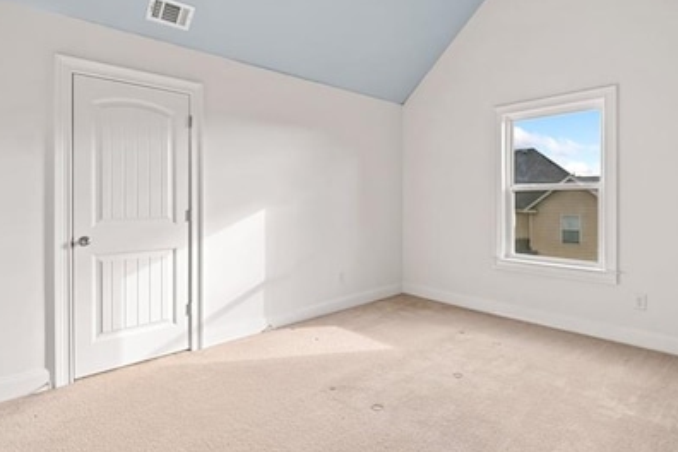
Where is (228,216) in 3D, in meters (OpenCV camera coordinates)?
(-0.92, -0.08, 3.85)

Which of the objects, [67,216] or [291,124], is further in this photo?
[291,124]

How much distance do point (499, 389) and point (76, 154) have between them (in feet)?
10.2

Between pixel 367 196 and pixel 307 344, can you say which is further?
pixel 367 196

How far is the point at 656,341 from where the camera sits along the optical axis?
3.43 meters

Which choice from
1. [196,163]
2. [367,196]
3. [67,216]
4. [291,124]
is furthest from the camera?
[367,196]

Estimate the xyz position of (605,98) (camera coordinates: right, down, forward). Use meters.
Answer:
(2.22, -1.06, 3.62)

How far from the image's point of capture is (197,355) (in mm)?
3539

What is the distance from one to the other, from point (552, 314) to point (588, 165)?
1.38m

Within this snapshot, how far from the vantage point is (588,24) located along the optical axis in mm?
3689

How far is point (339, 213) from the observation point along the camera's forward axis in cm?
479

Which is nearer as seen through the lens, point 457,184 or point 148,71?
point 148,71

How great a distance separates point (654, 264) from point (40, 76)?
4.53 metres

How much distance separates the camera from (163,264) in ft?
11.4

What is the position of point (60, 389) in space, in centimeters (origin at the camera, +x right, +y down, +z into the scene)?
(-174, 103, 295)

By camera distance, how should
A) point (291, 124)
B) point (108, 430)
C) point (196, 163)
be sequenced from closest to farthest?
1. point (108, 430)
2. point (196, 163)
3. point (291, 124)

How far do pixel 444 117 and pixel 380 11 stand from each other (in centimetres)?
140

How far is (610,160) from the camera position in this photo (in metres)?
3.63

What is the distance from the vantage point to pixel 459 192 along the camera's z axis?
4780 mm

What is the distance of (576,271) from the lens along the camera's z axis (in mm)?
3874

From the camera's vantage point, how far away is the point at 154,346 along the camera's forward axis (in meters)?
3.45

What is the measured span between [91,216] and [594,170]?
3971 millimetres

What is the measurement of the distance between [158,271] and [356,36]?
2.67 meters
